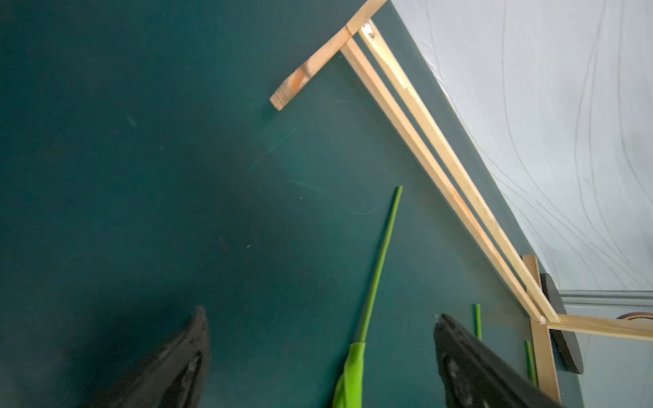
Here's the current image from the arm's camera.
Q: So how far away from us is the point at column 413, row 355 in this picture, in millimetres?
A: Estimated at 210 millimetres.
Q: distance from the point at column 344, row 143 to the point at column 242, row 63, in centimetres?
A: It comes to 10.7 centimetres.
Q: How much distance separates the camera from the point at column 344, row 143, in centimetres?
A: Roughly 22.4 centimetres.
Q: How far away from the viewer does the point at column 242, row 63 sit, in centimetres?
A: It's roughly 17.2 centimetres from the lens.
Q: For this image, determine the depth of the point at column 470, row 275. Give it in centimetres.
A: Estimated at 32.5 centimetres.
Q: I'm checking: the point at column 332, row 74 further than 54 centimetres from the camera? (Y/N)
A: N
